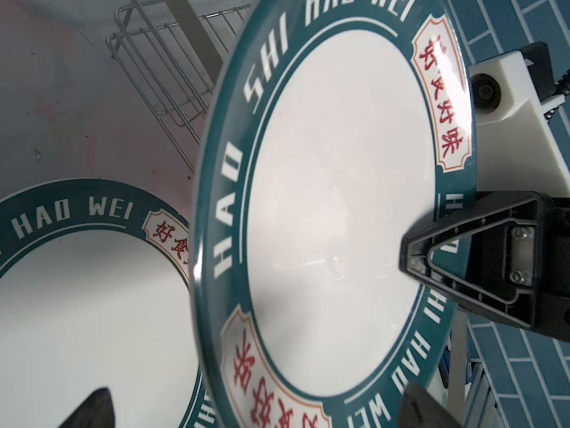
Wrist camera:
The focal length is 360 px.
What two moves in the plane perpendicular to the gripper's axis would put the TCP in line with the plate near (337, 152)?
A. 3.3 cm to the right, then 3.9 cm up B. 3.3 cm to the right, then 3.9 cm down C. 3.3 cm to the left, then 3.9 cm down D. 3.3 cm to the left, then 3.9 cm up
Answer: A.
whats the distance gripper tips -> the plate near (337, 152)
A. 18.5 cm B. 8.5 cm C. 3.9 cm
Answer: B.
